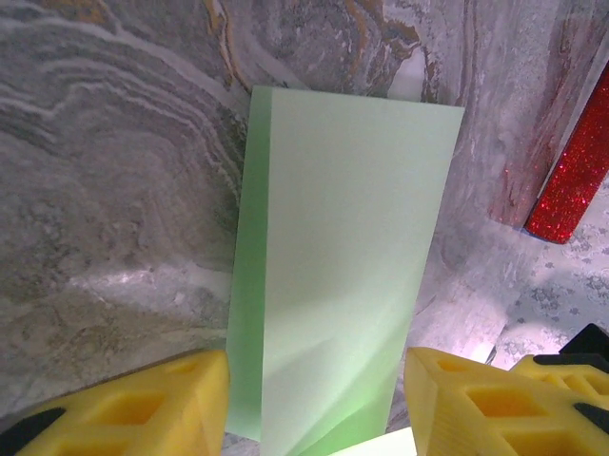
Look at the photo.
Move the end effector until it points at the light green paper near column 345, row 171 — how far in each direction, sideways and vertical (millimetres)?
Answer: 8 mm right and 44 mm up
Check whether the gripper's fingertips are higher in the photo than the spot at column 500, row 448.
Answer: yes
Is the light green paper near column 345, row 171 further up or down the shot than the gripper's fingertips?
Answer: up
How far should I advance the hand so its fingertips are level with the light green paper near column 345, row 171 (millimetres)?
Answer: approximately 23 mm
